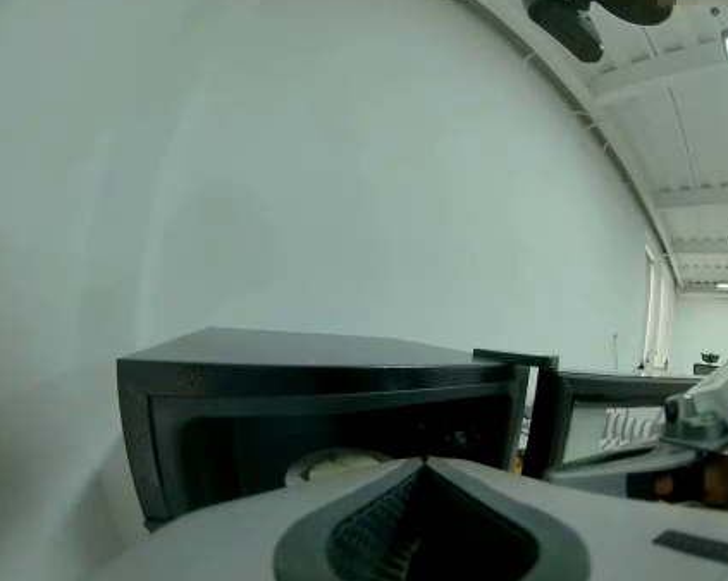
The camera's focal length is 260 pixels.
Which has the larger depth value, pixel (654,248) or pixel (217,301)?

pixel (654,248)

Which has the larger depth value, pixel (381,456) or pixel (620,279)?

pixel (620,279)

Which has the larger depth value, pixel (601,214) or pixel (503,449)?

pixel (601,214)

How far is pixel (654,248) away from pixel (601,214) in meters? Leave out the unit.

2.30

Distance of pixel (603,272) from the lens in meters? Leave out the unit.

1.39

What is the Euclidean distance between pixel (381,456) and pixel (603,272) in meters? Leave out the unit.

2.03

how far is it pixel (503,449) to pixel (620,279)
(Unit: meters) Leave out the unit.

2.37

